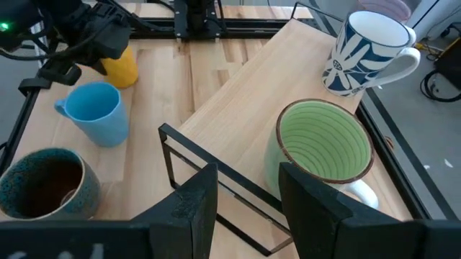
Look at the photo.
[request] Distance from the jaw tips to the patterned mug located at (50, 188) along the approach axis (m)?
[reply] Estimated 0.21 metres.
[request] Which horizontal and vertical shift centers the end effector on the white blue-patterned mug located at (375, 39) (m)?
[reply] That's 0.18 metres right and 0.06 metres up.
[request] Sideways adjustment for the green mug located at (319, 139) (m)?
[reply] Roughly 0.09 metres right for the green mug located at (319, 139).
[request] how far left right up down to get on the patterned mug located at (50, 188)
Use m.
[reply] That's 0.29 metres left and 0.16 metres down.
[request] After going 0.3 metres forward, am I still short of the green mug located at (319, 139)?
[reply] No.
[request] How much reach is still needed along the approach axis to get level with the white blue-patterned mug located at (375, 39) (m)?
[reply] That'd be 0.23 metres.
